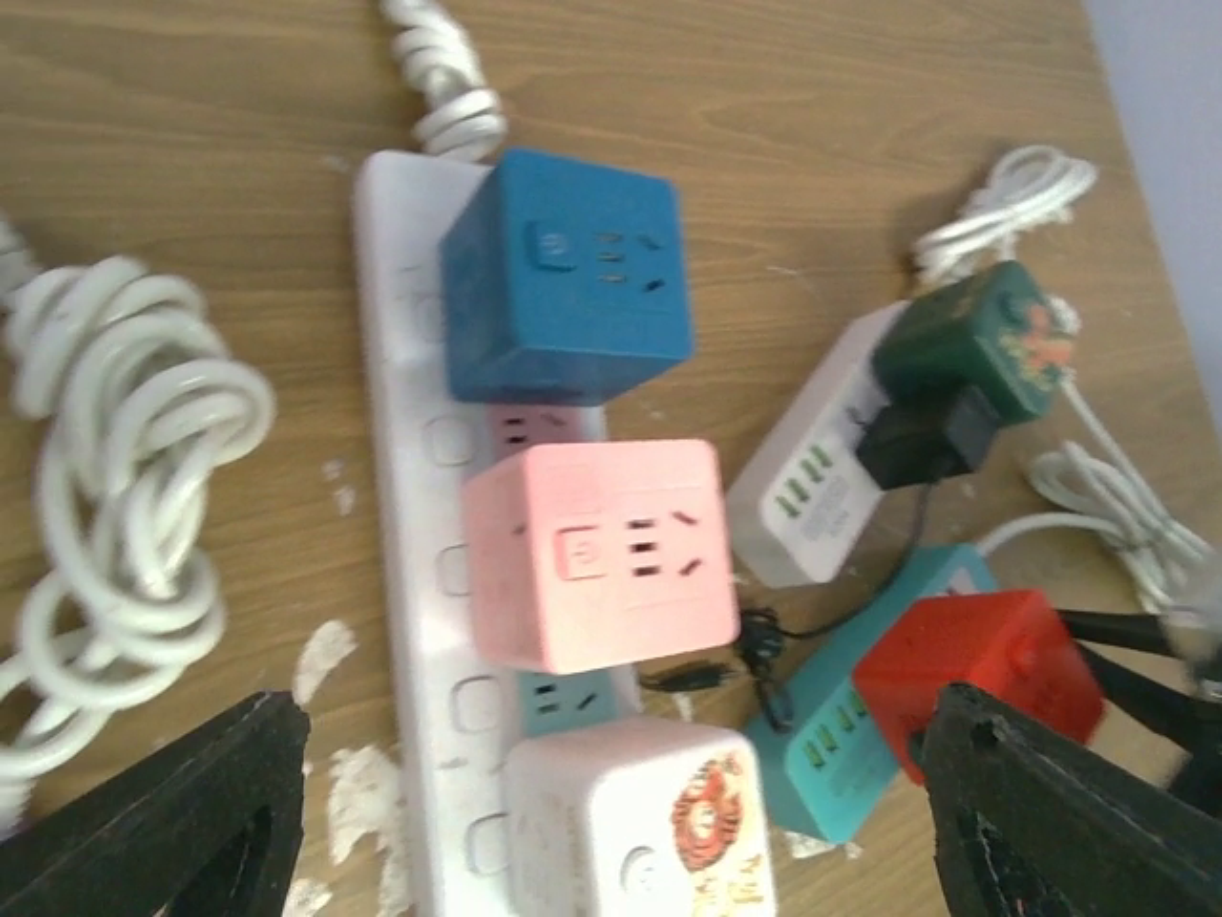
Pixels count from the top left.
Can you see whether the green cube at pixel column 986, row 333 or the blue cube at pixel column 562, row 256 is farther from the camera?
=> The green cube
Before the grasp: does the pink cube at pixel column 596, row 539 fit within a 16cm grip aperture?
=> Yes
Tell me the distance from the viewpoint to the pink cube at pixel column 596, row 539. Measure in centimeters.
=> About 19.6cm
